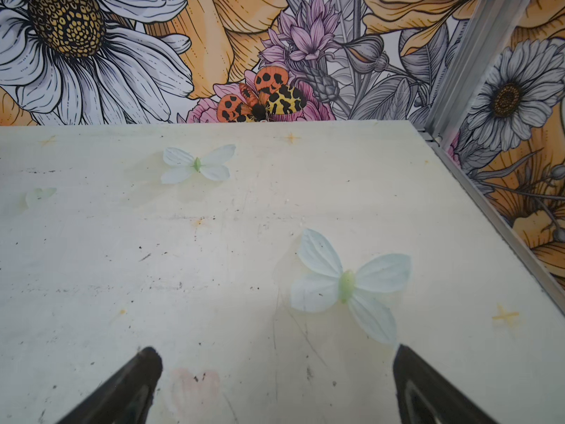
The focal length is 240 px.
Give the depth of pixel (487, 186) relative to the camera. 0.350 m
Is distance camera to pixel (254, 116) smaller than 0.71 m? Yes or no? Yes
From where this photo was taken, how far away is pixel (221, 150)? 0.344 m
